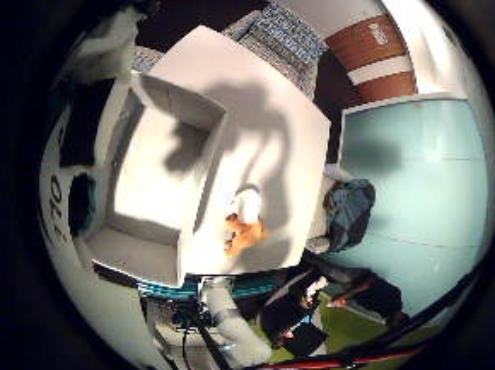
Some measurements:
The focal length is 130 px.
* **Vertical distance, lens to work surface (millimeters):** 363
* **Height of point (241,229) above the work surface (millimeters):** 64
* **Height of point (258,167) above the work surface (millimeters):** 0
